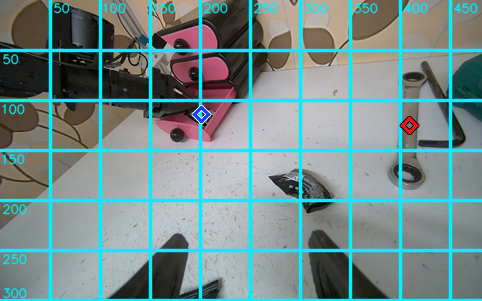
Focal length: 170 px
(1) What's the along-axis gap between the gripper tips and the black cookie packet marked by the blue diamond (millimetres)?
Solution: 335
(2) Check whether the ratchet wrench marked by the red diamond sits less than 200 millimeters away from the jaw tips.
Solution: Nope.
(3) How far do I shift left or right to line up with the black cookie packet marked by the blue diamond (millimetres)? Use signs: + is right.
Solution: -108
